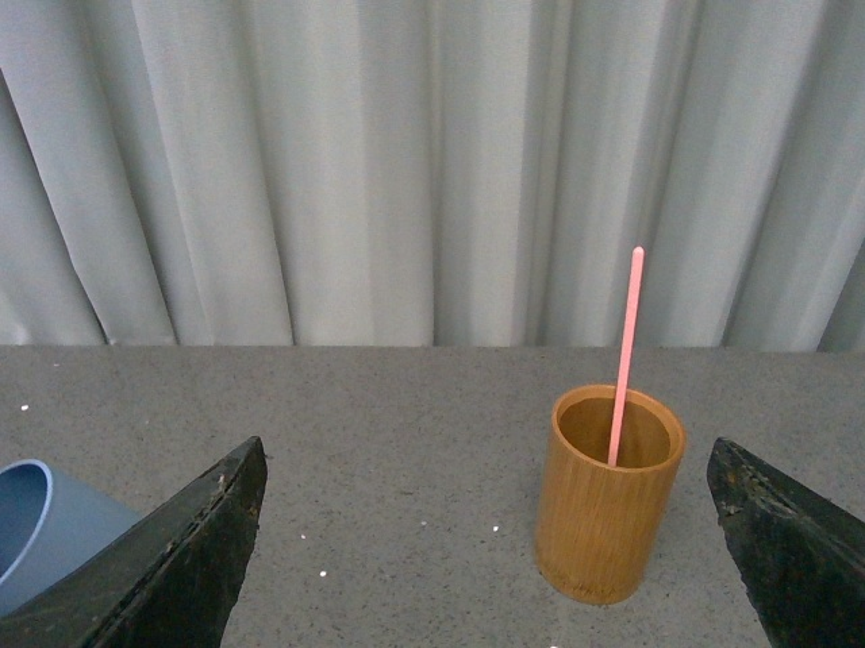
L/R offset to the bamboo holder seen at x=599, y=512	Right by 92 mm.
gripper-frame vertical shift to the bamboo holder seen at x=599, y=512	Down by 188 mm.
